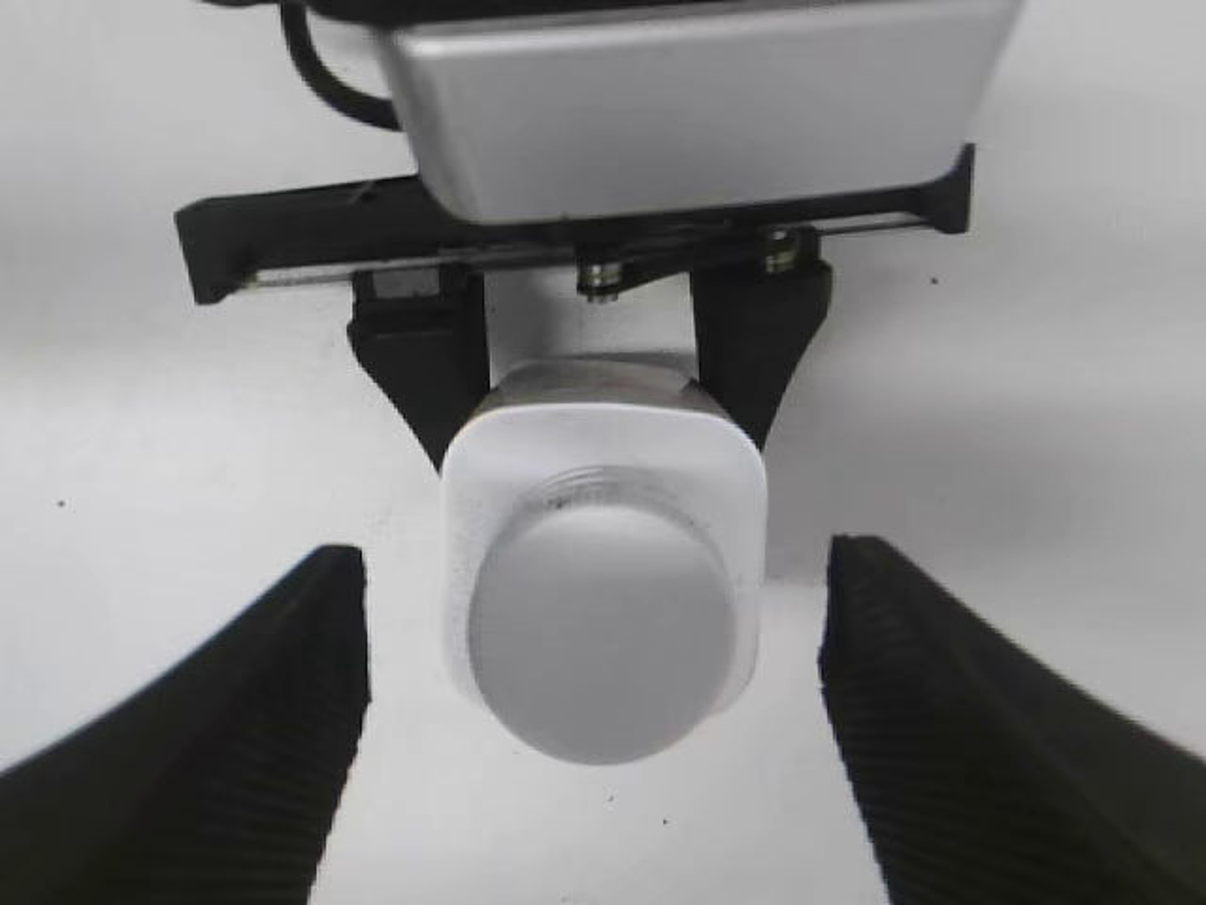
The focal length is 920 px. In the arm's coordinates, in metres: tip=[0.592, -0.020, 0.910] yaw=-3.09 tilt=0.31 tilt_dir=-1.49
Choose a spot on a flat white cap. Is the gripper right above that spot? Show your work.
Flat white cap: at (598, 634)
Spot straight below the gripper: (598, 598)
Error right in the picture: about 0.000 m
Error up in the picture: about -0.005 m
Picture right, in the arm's axes = (cos(yaw), sin(yaw)) = (cos(-3.09), sin(-3.09)) = (-0.999, -0.052)
Picture up, in the arm's axes = (-sin(yaw), cos(yaw)) = (0.052, -0.999)
Move = error right * picture right + error up * picture up = 0.000 * (-0.999, -0.052) + (-0.005) * (0.052, -0.999) = (0.000, 0.005) m
Target = tip + move = (0.592, -0.020) + (0.000, 0.005) = (0.592, -0.015) m
Length of the move = sqrt(0.000^2 + 0.005^2) = 0.005 m
Lined up (within 0.02 m)? 0.005 < 0.02, so yes
